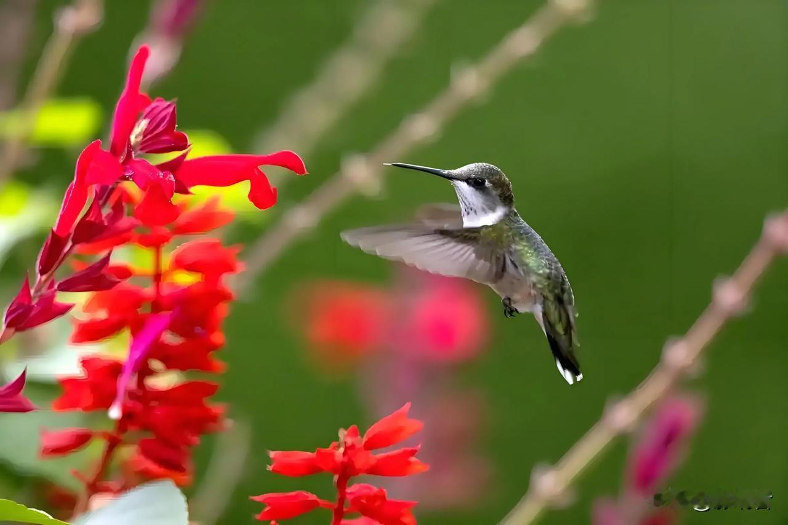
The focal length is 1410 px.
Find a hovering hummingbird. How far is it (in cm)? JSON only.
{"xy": [486, 252], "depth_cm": 36.7}
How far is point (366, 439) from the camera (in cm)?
29.8
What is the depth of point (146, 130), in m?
0.294
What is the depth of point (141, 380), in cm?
31.6
